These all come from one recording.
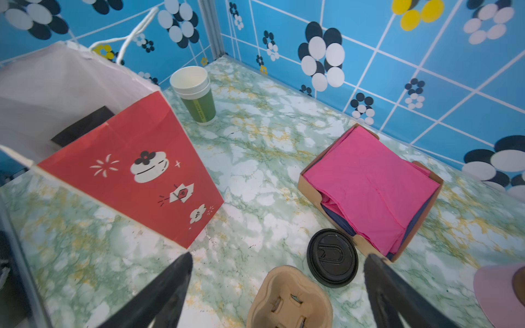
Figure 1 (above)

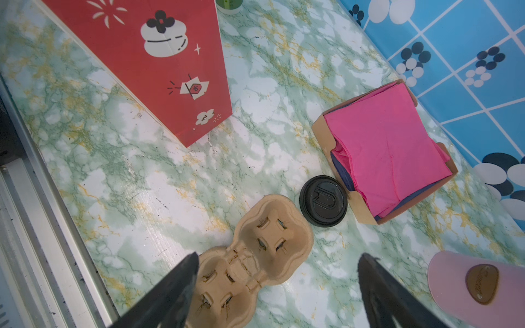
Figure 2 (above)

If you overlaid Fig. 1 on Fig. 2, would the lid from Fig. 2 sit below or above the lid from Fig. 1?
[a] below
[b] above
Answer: [b] above
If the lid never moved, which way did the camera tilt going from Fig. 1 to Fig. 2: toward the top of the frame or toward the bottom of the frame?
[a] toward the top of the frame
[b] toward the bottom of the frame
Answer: [b] toward the bottom of the frame
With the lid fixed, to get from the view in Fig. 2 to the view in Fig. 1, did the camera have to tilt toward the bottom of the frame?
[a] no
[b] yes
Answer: [a] no
